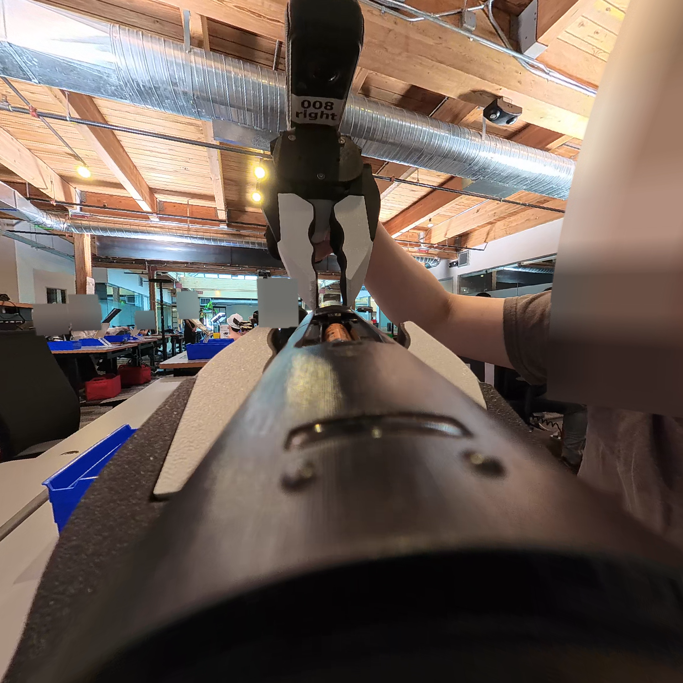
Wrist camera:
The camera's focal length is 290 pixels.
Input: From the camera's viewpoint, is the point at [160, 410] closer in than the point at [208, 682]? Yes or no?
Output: no
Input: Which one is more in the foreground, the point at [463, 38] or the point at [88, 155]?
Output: the point at [463, 38]
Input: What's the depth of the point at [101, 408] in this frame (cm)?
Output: approximately 354.8cm
